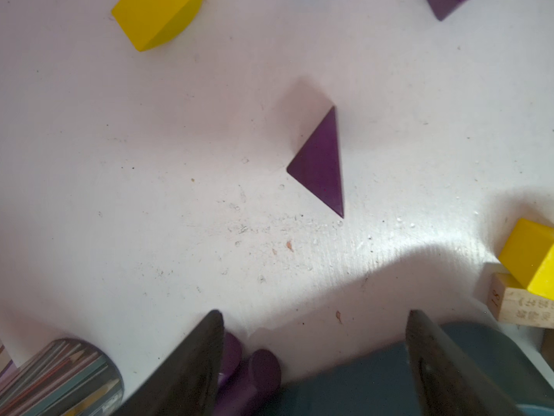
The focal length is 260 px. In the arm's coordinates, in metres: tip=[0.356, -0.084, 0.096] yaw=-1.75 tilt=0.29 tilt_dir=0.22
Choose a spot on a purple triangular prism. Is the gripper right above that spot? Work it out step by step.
Purple triangular prism: pixel (319, 164)
Spot straight below the gripper: (328, 231)
Offset right in the picture ≈ -0.004 m
Offset up in the picture ≈ 0.048 m
Picture right, in the arm's axes = (cos(yaw), sin(yaw)) = (cos(-1.75), sin(-1.75)) = (-0.178, -0.984)
Picture up, in the arm's axes = (-sin(yaw), cos(yaw)) = (0.984, -0.178)
Move = offset right * picture right + offset up * picture up = -0.004 * (-0.178, -0.984) + 0.048 * (0.984, -0.178) = (0.048, -0.005) m
New position = tip + move = (0.356, -0.084) + (0.048, -0.005) = (0.404, -0.089) m
Distance to move = sqrt(0.048^2 + (-0.005)^2) = 0.048 m
Lined up (within 0.02 m)? 0.048 >= 0.02, so no
